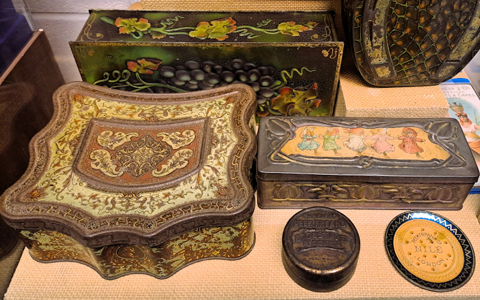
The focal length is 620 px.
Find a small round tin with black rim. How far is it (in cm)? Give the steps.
Location: (429, 251)
Edges: (390, 223), (469, 278)
Apparent span = sqrt((469 - 390)^2 + (278 - 223)^2) = 96 px
Actual span ≈ 7.0 cm
Distance from the camera = focal length * actual span / apparent span = 620 * 7.0 / 96 = 45.2 cm
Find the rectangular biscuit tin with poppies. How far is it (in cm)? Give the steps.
Location: (216, 56)
Edges: (70, 44), (339, 65)
Apparent span = sqrt((339 - 70)^2 + (65 - 44)^2) = 270 px
Actual span ≈ 22.1 cm
Distance from the camera = focal length * actual span / apparent span = 620 * 22.1 / 270 = 50.7 cm
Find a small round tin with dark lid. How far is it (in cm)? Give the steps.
Location: (320, 249)
Edges: (314, 207), (326, 291)
Apparent span = sqrt((326 - 314)^2 + (291 - 207)^2) = 85 px
Actual span ≈ 5.9 cm
Distance from the camera = focal length * actual span / apparent span = 620 * 5.9 / 85 = 43.0 cm
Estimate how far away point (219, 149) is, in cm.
45.4
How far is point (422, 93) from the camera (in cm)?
51.6
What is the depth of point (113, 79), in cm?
52.1
